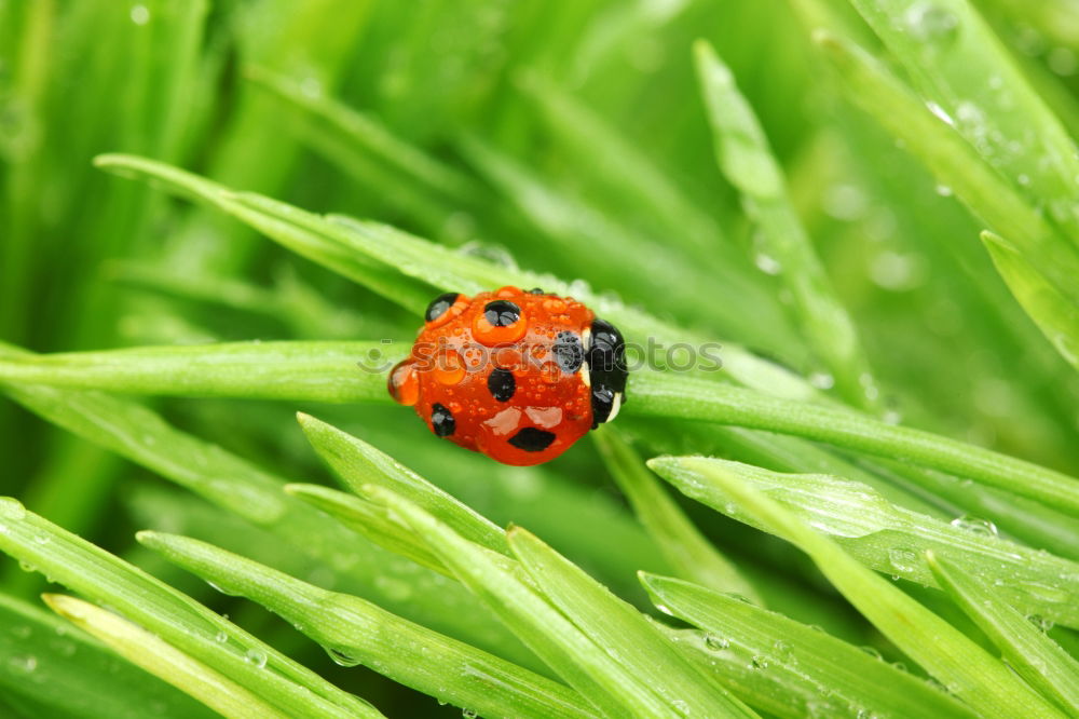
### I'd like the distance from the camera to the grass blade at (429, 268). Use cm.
4.2 cm.

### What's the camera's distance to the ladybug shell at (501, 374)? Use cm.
4.5 cm.

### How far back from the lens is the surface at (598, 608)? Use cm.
3.7 cm.

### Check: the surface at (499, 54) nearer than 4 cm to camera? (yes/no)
No.

